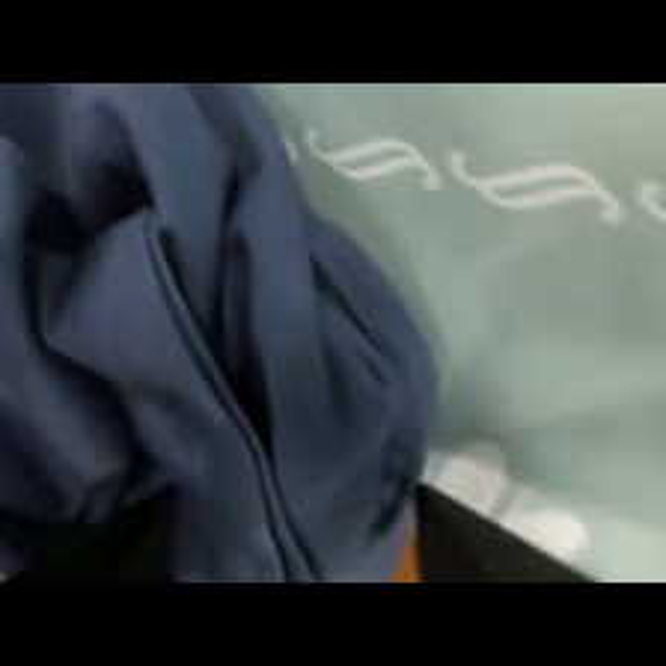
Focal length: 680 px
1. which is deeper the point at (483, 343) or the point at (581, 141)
The point at (483, 343)
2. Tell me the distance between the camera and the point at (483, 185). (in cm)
Roughly 13.7cm
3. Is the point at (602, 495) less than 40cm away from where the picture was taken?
Yep
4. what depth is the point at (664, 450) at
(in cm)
Roughly 13.7cm
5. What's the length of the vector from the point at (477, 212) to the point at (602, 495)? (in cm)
Roughly 6.8cm
